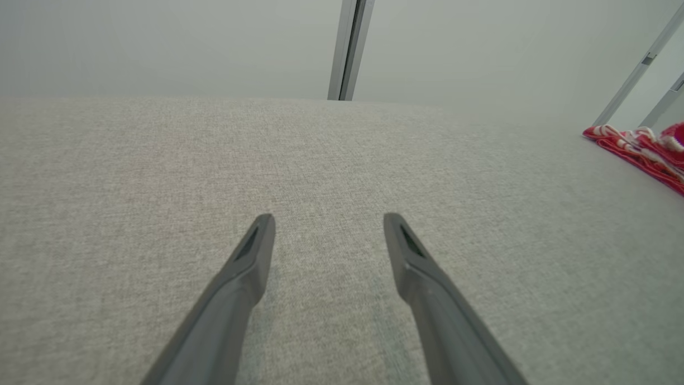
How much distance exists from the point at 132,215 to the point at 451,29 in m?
0.73

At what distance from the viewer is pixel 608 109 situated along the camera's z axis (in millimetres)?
966

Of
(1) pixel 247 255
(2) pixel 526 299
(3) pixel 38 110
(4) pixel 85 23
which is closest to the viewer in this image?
(1) pixel 247 255

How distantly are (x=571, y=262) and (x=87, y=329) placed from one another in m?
0.24

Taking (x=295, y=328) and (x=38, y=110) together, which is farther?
(x=38, y=110)

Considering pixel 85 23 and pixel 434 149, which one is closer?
pixel 434 149

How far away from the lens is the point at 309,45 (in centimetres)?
55.6

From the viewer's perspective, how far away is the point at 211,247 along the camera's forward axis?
0.12 m

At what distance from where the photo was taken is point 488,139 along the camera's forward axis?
0.29 m

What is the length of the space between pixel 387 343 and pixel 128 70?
612 millimetres

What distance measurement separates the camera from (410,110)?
1.115 ft

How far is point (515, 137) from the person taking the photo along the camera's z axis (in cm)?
31.8

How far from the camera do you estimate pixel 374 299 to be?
0.12 meters

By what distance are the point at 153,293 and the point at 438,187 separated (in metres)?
0.18

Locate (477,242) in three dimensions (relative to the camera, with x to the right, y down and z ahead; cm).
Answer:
(7.9, 2.9, 15.9)

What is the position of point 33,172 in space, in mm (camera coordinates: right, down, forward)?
(-175, -11, 143)

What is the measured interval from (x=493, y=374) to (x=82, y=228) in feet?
0.54

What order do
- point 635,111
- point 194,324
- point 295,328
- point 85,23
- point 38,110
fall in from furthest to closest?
point 635,111
point 85,23
point 38,110
point 295,328
point 194,324

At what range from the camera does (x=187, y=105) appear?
0.818ft

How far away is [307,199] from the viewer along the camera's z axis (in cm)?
16.2

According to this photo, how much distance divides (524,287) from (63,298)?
205 mm

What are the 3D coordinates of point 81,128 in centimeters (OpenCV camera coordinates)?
(-18.9, -4.7, 18.9)
